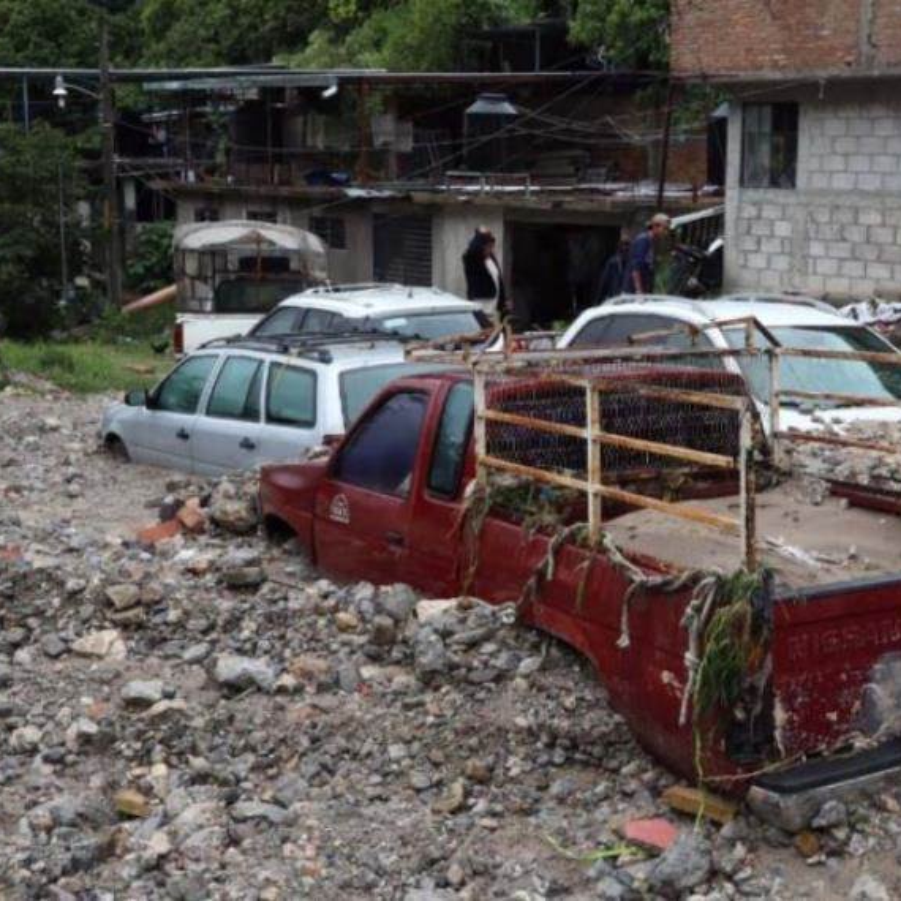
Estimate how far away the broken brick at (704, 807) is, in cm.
556.6
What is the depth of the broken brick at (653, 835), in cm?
558.6
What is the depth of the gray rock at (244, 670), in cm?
689.1
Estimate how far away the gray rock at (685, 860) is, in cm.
533.6
